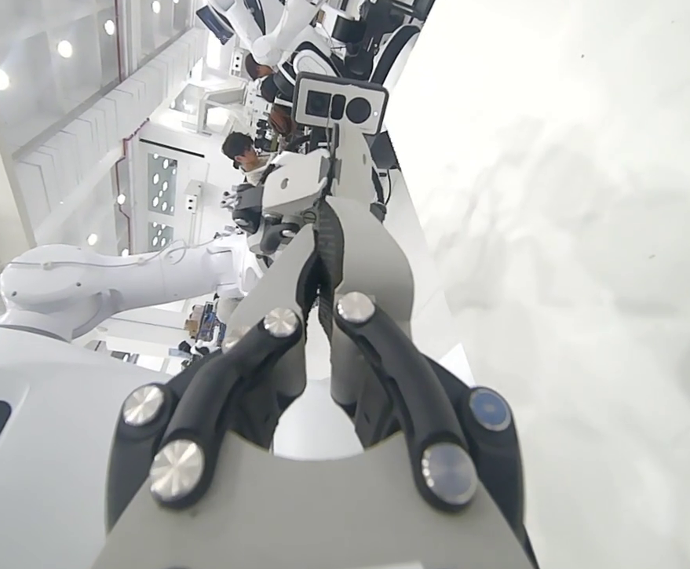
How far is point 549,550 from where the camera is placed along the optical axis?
207 millimetres

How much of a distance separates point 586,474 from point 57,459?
1.328 ft

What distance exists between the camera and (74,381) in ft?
1.24

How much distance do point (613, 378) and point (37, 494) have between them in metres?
0.43

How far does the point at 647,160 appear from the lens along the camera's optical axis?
18.0cm

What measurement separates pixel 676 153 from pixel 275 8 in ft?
5.71

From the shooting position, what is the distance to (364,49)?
2719mm

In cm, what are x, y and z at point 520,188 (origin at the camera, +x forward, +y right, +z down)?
(26.0, 12.9, -7.3)

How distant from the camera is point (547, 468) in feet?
0.70

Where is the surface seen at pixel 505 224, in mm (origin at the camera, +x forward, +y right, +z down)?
(269, 120, -48)

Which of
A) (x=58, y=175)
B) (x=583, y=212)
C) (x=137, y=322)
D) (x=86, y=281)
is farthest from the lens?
(x=137, y=322)

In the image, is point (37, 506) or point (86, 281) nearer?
point (37, 506)

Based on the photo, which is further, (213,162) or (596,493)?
(213,162)

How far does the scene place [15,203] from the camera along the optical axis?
339.0cm

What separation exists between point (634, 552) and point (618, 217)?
148 mm

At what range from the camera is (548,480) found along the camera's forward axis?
212 millimetres

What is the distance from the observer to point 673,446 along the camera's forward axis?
0.16 m

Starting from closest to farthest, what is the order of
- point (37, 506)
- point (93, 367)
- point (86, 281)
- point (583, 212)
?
point (583, 212) → point (37, 506) → point (93, 367) → point (86, 281)

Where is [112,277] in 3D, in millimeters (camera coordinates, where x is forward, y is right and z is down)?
(537, -366, -15)

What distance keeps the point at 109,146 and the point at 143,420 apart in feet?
19.49

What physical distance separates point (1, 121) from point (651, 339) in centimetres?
496.9

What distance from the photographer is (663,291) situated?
0.17 metres
